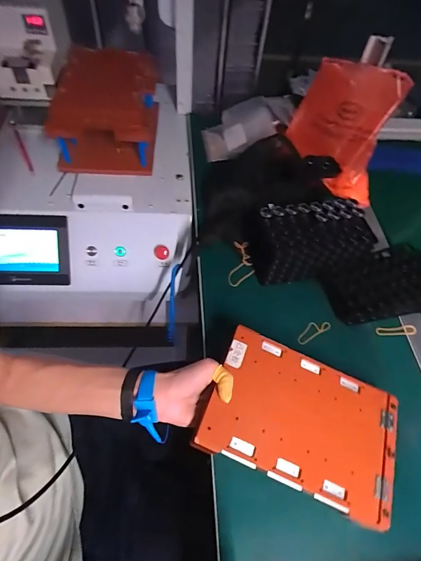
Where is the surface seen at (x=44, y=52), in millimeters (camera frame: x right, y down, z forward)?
(-332, -455, 689)

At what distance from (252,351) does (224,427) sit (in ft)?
0.36

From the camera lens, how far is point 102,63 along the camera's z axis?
2.308ft

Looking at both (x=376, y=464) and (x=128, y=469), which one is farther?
(x=128, y=469)

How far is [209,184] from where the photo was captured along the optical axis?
0.73m

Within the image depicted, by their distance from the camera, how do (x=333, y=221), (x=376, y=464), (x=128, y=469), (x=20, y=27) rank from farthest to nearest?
(x=20, y=27), (x=333, y=221), (x=128, y=469), (x=376, y=464)

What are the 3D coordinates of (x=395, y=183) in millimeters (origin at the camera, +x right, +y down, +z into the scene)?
(462, -243, 861)

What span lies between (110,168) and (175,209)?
6.32 inches

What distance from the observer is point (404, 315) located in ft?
1.97

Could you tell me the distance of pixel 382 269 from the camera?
60.3cm

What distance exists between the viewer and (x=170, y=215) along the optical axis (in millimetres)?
721

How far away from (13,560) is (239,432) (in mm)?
283

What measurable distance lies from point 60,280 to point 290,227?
0.47m

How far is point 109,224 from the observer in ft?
2.33

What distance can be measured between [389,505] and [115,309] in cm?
59.5

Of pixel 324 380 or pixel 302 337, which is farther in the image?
pixel 302 337

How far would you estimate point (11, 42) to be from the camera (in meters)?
0.69

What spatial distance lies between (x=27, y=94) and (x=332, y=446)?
84.3cm

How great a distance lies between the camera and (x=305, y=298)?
0.60 meters

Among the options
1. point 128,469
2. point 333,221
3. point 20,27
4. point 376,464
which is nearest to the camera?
point 376,464

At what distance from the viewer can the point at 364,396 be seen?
0.48 m

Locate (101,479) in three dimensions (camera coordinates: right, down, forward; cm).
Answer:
(-15.8, 28.9, 50.1)

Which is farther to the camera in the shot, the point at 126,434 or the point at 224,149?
the point at 224,149
